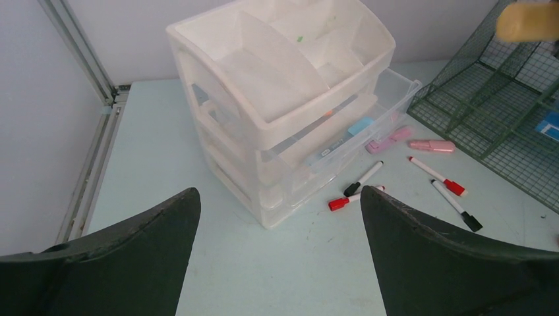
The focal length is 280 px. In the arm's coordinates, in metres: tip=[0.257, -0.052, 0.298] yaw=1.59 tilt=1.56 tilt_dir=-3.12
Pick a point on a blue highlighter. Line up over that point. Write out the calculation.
Blue highlighter: pixel (329, 149)
Spot straight below the gripper: (279, 309)
Offset right in the image ≈ 0.062 m
Offset up in the image ≈ 0.148 m
Image right, in the arm's axes = (cos(yaw), sin(yaw)) = (cos(1.59), sin(1.59)) = (-0.019, 1.000)
Image up, in the arm's axes = (-sin(yaw), cos(yaw)) = (-1.000, -0.019)
Move = offset right * image right + offset up * image up = 0.062 * (-0.019, 1.000) + 0.148 * (-1.000, -0.019) = (-0.149, 0.059) m
New position = tip + move = (0.257, -0.052) + (-0.149, 0.059) = (0.108, 0.007) m
Distance to move = sqrt((-0.149)^2 + 0.059^2) = 0.160 m
Lined up already (within 0.02 m)? 0.160 >= 0.02, so no
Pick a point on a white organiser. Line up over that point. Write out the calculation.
White organiser: pixel (282, 59)
Spot straight below the gripper: (279, 309)
Offset right in the image ≈ 0.005 m
Offset up in the image ≈ 0.226 m
Image right, in the arm's axes = (cos(yaw), sin(yaw)) = (cos(1.59), sin(1.59)) = (-0.019, 1.000)
Image up, in the arm's axes = (-sin(yaw), cos(yaw)) = (-1.000, -0.019)
Move = offset right * image right + offset up * image up = 0.005 * (-0.019, 1.000) + 0.226 * (-1.000, -0.019) = (-0.226, 0.001) m
New position = tip + move = (0.257, -0.052) + (-0.226, 0.001) = (0.031, -0.051) m
Distance to move = sqrt((-0.226)^2 + 0.001^2) = 0.226 m
Lined up already (within 0.02 m)? 0.226 >= 0.02, so no
